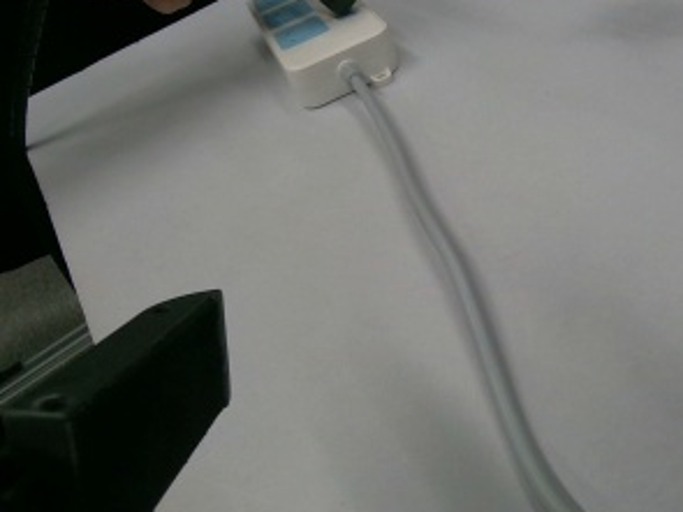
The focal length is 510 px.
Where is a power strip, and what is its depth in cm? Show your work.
Location: (316, 40)
Edges: (275, 55), (380, 19)
Apparent size = √((380 - 275)² + (55 - 19)²) = 111 px
True size ≈ 6.9 cm
Distance from the camera = focal length × true size / apparent size = 510 × 6.9 / 111 = 31.7 cm
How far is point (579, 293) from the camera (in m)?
0.190
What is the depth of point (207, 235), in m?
0.272
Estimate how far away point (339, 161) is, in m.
0.281
